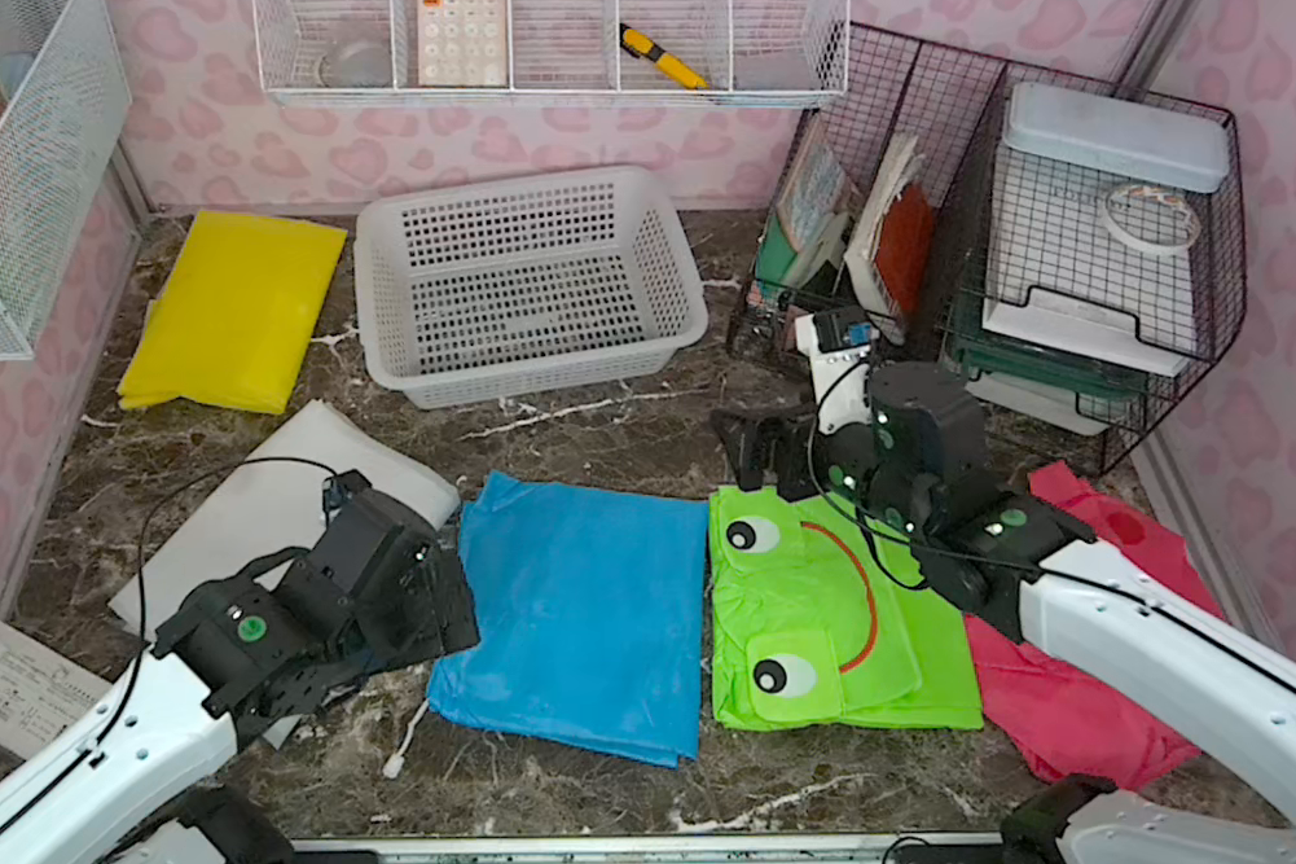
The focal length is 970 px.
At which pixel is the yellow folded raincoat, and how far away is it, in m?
(234, 323), 1.118 m
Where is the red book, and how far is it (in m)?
(890, 257), 1.082 m
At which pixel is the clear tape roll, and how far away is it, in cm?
(351, 62), 94.0 cm
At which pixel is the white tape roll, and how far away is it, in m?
(1123, 192), 0.949 m
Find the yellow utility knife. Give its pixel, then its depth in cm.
(635, 42), 99.7 cm
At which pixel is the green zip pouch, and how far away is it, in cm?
(966, 352), 95.9 cm
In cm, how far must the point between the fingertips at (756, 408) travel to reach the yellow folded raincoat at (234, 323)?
61.5
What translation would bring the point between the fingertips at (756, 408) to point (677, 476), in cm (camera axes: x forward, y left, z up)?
15.8, 4.8, -8.9
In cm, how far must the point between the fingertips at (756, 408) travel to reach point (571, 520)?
21.6
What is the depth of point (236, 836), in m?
0.659
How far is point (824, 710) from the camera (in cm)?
82.1
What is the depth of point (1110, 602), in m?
0.539
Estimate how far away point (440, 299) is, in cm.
113.9
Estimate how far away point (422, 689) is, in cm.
84.5
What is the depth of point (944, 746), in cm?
82.5
